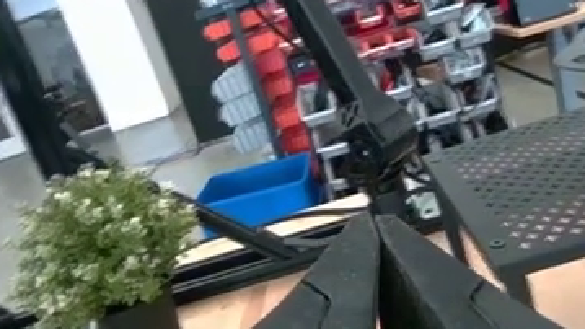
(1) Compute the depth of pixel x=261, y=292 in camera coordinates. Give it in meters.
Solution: 0.64
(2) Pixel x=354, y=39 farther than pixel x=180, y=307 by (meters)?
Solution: 1.53
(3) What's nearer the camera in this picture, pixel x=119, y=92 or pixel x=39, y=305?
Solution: pixel x=39, y=305
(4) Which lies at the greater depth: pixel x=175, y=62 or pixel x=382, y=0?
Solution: pixel x=175, y=62
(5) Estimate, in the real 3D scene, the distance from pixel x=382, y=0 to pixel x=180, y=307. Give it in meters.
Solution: 1.80
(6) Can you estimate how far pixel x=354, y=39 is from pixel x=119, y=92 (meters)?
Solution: 3.38
